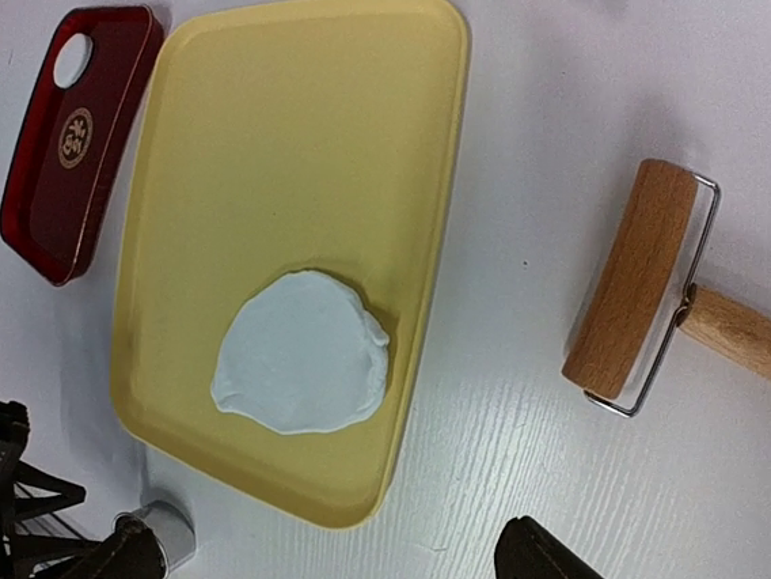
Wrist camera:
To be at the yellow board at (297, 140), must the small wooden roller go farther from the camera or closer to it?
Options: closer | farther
farther

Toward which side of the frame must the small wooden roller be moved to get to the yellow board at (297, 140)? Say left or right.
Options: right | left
left

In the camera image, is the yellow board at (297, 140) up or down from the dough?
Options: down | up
up

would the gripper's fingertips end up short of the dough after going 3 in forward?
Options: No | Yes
Yes

